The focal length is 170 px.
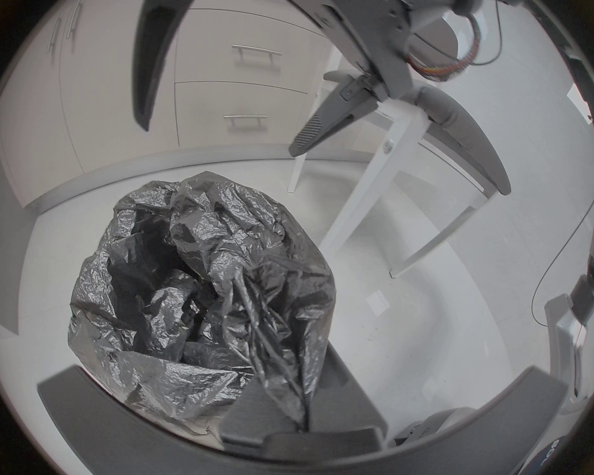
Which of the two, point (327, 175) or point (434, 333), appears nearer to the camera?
point (434, 333)

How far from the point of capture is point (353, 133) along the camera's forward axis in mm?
769

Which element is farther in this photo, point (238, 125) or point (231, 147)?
point (231, 147)

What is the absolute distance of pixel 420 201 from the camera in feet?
3.118

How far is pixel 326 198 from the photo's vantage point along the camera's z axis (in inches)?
27.07

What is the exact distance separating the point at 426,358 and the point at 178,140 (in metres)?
1.103

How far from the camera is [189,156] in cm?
54.0

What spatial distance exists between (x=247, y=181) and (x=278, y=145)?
0.225 m

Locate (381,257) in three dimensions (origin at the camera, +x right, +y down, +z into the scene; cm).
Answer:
(31.5, 7.3, 57.8)

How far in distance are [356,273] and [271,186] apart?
1.481 feet

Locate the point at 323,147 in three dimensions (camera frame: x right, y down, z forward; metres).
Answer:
(0.138, -0.483, 0.815)

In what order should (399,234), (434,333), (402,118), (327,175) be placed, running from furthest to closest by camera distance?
1. (327,175)
2. (399,234)
3. (434,333)
4. (402,118)

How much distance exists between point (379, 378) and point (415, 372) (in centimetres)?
15.7

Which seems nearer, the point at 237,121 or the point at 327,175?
the point at 237,121

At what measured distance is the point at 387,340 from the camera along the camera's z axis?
393 millimetres

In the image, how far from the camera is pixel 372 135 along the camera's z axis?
2.717 ft

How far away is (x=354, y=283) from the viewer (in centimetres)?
47.8

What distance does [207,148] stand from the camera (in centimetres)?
53.5

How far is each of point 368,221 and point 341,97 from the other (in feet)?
2.168

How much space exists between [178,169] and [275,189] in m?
0.408

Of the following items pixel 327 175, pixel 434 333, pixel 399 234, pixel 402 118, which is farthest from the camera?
pixel 327 175

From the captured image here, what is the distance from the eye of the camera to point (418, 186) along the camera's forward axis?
934mm

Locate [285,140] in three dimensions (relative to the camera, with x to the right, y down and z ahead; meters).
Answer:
(-0.049, -0.416, 0.650)
